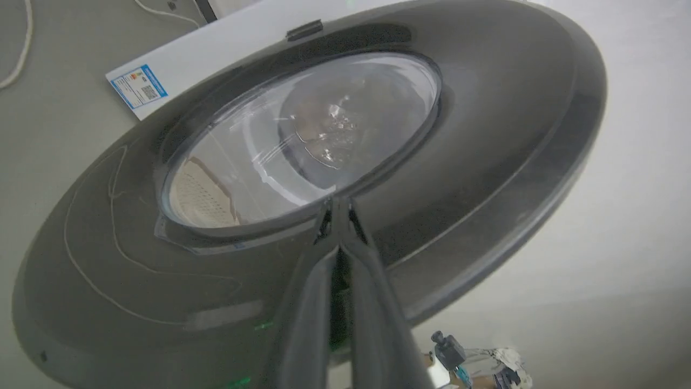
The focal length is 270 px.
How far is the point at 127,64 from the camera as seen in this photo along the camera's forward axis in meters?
0.534

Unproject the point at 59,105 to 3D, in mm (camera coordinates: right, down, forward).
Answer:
(-527, -152, 457)

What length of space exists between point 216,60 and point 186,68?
72 mm

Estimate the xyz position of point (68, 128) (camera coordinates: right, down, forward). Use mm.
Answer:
(-517, -111, 468)

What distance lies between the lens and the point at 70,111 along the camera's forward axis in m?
0.474

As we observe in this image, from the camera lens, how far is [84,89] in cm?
50.1

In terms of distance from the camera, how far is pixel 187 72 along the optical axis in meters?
0.518

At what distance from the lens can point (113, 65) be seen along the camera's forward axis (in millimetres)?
561

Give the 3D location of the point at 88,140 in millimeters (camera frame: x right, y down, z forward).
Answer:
(-504, -93, 499)

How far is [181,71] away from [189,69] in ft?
0.061

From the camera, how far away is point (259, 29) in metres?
0.460

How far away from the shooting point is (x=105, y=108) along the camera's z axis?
21.05 inches

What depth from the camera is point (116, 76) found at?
553 mm

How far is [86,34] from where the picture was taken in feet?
1.682
